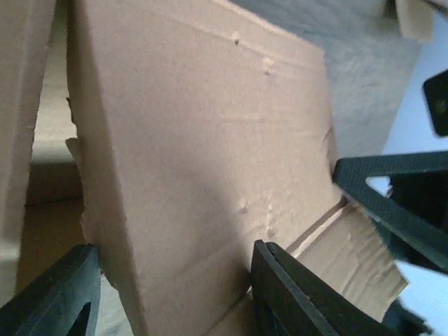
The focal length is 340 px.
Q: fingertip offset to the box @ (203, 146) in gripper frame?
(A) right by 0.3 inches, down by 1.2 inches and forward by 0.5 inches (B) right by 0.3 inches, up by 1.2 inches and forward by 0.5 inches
B

